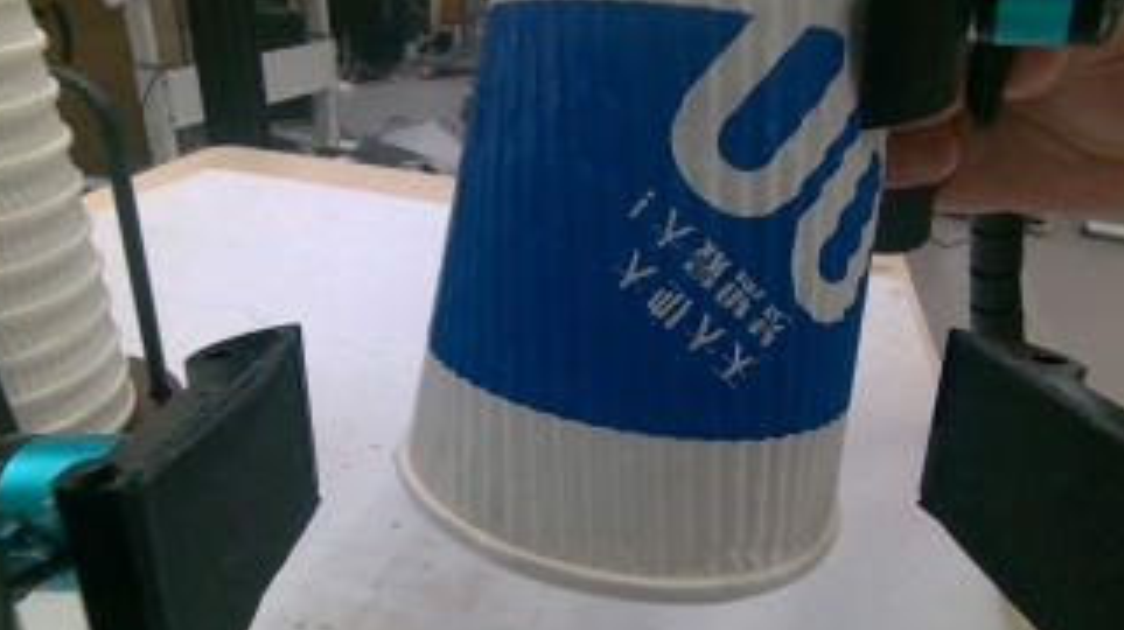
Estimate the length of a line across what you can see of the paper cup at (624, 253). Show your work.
Actual span ~ 5.9 cm
Edge pixels: (454, 232), (864, 284)
Span in pixels = sqrt((864 - 454)**2 + (284 - 232)**2) = 413 px
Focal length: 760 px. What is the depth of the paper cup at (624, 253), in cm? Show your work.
Depth = focal length * actual span / span in pixels = 760 * 5.9 / 413 = 10.9 cm
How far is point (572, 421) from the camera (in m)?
0.102
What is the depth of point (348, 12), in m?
3.523
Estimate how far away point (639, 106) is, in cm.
9.1
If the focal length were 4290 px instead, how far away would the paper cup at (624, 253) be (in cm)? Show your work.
Depth = focal length * actual span / span in pixels = 4290 * 5.9 / 413 = 61.3 cm
